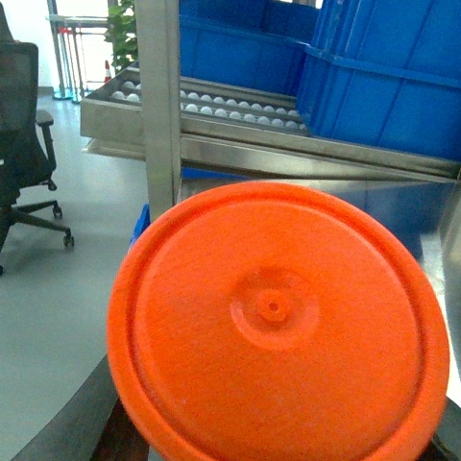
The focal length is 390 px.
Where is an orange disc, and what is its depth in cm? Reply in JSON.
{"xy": [277, 333], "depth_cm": 6.4}
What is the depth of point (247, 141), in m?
0.771
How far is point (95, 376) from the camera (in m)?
0.073
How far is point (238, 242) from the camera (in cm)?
6.4
